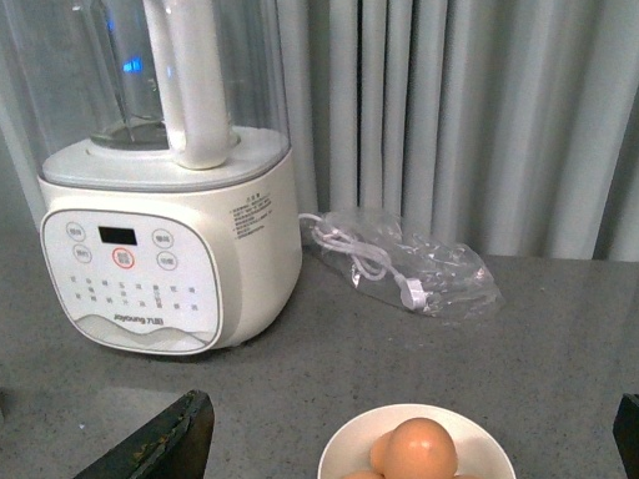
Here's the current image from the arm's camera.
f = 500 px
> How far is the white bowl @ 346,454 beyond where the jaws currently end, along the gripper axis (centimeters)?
Around 15.5cm to go.
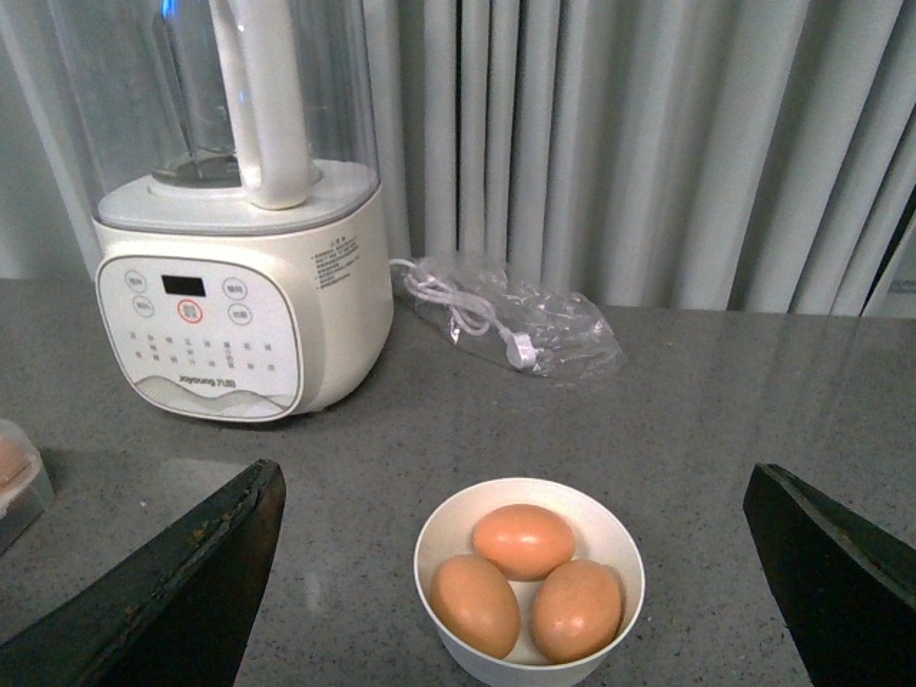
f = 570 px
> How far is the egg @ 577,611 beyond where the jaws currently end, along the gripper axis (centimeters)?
Around 10.0cm to go.
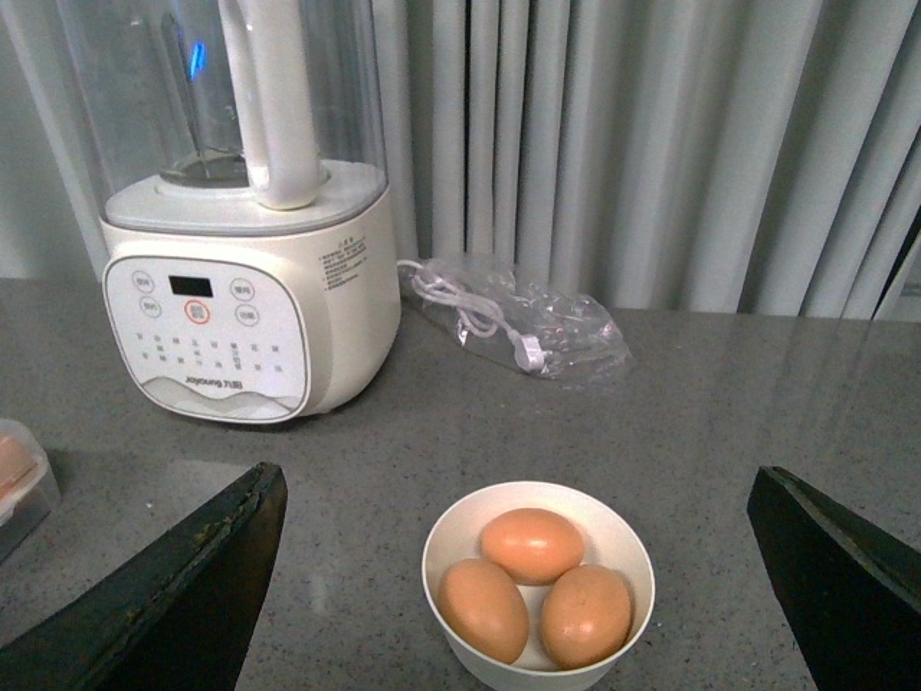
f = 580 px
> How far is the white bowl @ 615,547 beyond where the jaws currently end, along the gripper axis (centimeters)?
Around 14.6cm to go.
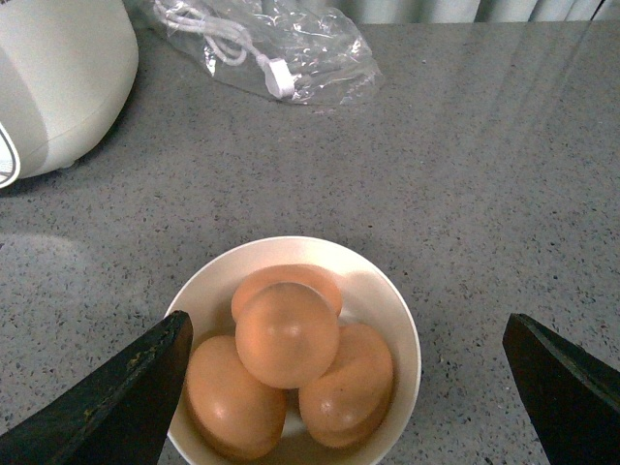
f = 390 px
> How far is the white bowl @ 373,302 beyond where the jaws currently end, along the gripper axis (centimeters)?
Around 7.8cm to go.
